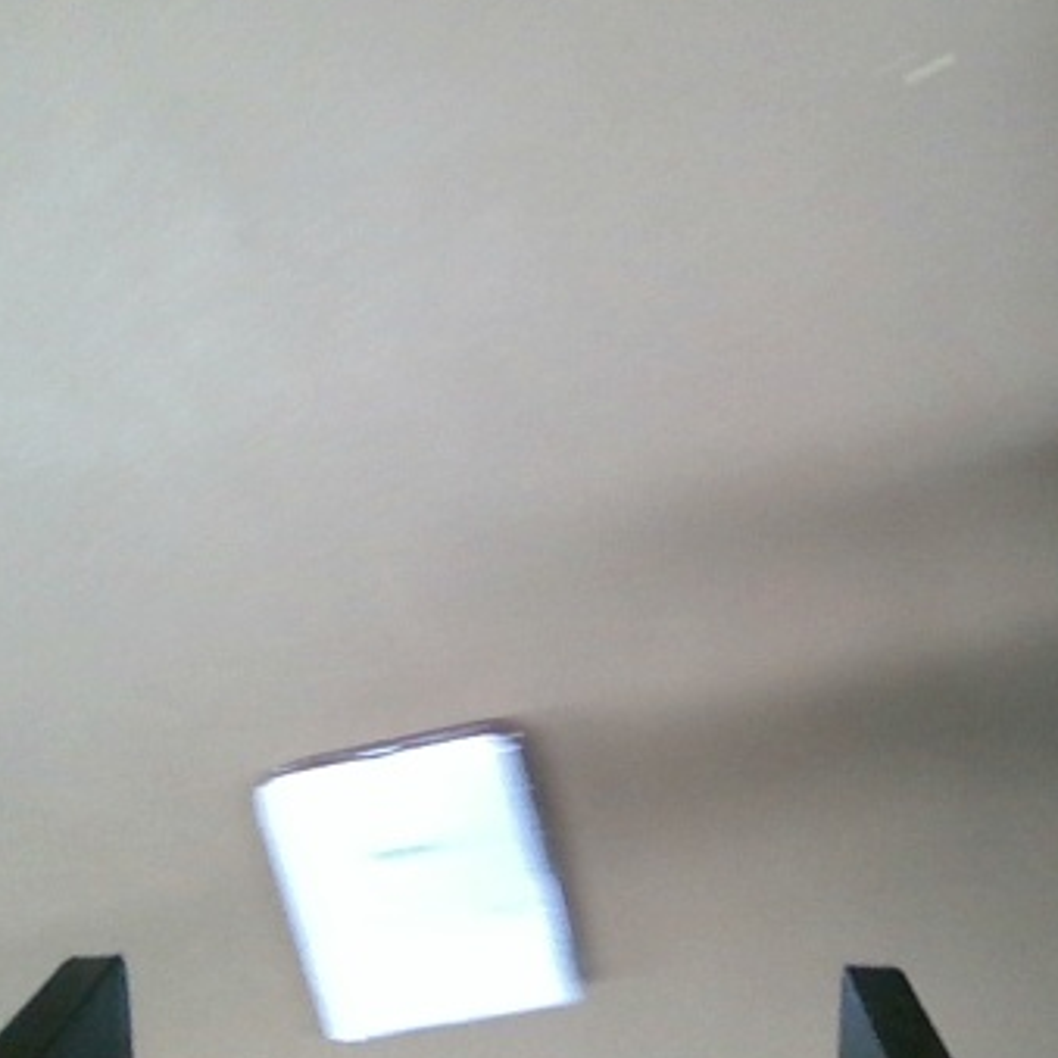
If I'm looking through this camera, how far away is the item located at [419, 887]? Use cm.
36.0

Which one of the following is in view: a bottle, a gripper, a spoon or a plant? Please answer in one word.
Gripper

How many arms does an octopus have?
An octopus has eight arms.

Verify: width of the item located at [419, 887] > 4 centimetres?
Yes.

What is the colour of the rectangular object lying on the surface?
Bright white

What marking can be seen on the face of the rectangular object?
There is a short, thin, faint dark line on its face.

